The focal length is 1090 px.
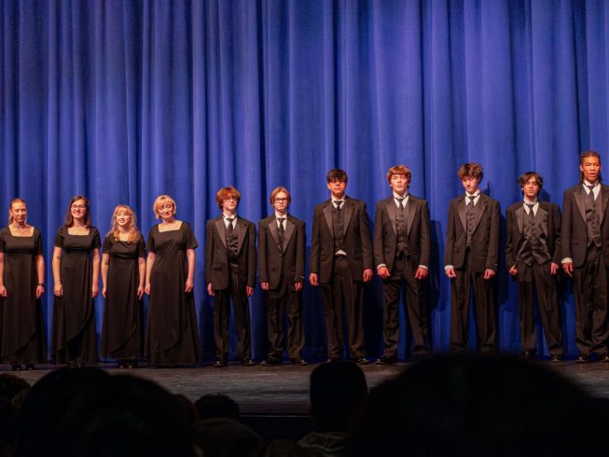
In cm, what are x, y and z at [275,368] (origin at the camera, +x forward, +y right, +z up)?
(961, -26, -124)

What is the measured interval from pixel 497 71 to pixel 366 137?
4.70ft

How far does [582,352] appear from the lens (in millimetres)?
9614

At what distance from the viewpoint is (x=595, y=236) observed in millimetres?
9643

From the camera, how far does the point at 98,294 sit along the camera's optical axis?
424 inches

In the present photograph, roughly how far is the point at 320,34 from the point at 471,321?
3261 mm

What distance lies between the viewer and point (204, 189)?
37.0ft

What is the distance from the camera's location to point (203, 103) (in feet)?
37.1

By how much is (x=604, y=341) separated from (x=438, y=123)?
8.67 feet

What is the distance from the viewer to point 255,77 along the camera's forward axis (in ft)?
36.6

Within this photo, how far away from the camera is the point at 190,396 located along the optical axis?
6.84 m

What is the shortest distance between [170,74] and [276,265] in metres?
2.52

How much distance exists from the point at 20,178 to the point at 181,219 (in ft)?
6.30

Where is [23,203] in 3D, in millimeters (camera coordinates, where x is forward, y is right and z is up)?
(10372, -2678, 236)

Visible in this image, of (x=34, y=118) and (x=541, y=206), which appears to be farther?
(x=34, y=118)

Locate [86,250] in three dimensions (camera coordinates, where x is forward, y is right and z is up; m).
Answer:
(10.45, -2.10, -0.21)

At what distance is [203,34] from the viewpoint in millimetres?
11350

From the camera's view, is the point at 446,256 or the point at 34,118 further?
the point at 34,118

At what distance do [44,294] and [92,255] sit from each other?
3.75ft

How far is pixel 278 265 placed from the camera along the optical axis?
34.0 feet
